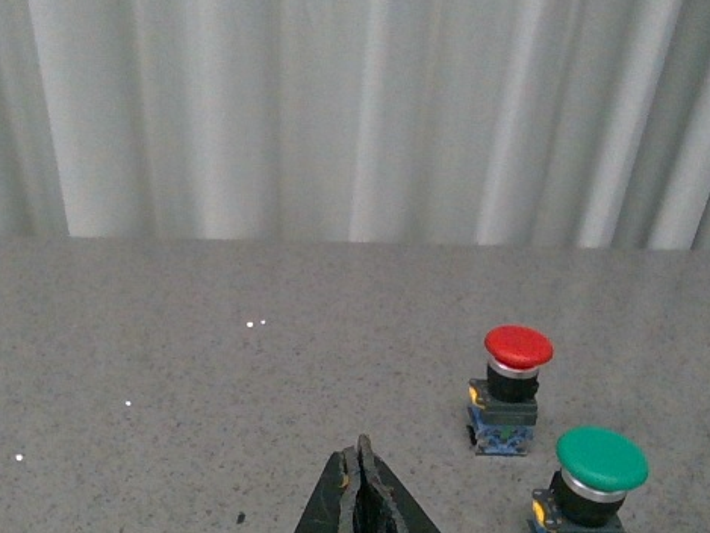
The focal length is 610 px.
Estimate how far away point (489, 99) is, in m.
0.598
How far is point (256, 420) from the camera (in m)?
0.402
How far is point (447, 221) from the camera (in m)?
0.665
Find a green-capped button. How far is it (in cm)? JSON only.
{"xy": [600, 456], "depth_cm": 26.4}
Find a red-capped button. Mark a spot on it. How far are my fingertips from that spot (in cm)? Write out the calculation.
Where the fingertips would meet: at (341, 463), depth ≈ 10.2 cm
Red-capped button: at (516, 345), depth ≈ 34.2 cm
Ahead = object depth - fingertip depth = 34.2 - 10.2 = 24.0 cm
Right of the fingertips ≈ 12.1 cm
Down from the fingertips ≈ -1.6 cm
Distance = √(ahead² + right² + down²) = √(24.0² + 12.1² + (-1.6)²) = 26.9 cm
